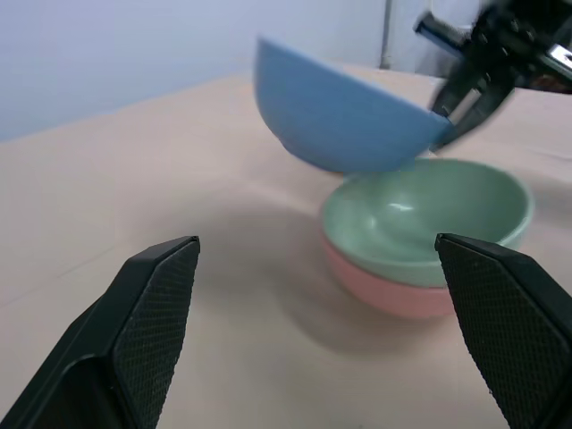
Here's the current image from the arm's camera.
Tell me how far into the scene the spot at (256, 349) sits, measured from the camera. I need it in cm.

23.1 cm

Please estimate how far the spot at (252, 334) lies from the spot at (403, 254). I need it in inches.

5.3 in

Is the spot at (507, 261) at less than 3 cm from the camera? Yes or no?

no

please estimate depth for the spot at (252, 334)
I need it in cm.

24.1 cm

